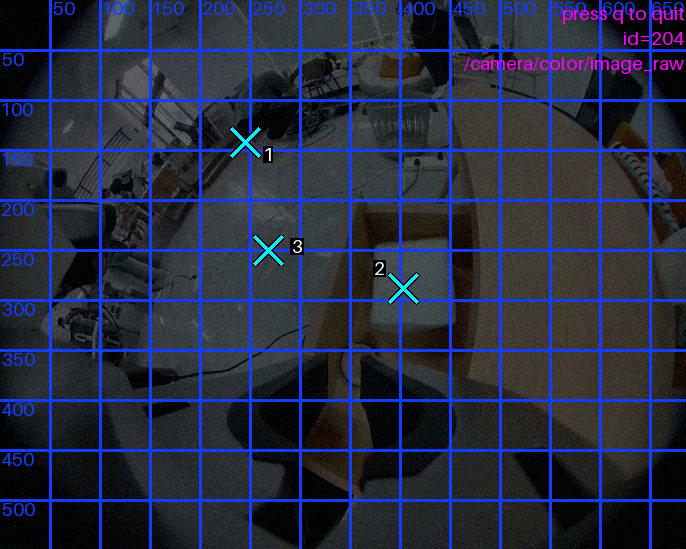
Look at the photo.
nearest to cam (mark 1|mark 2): mark 2
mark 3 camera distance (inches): 33.1
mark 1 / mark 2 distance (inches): 133.7
